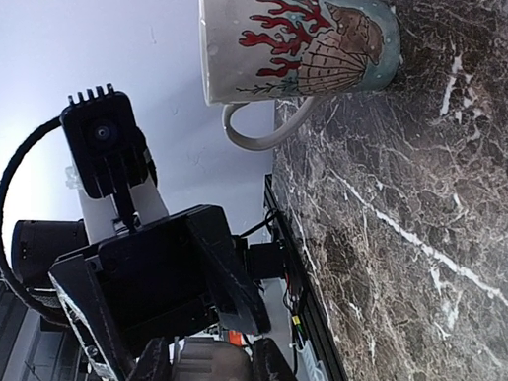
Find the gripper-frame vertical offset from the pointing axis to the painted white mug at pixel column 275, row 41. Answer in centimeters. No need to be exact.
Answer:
8 cm up
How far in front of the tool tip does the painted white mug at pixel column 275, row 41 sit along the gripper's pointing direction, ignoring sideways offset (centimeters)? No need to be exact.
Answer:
~15 cm
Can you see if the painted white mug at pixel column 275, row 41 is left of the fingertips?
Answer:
No
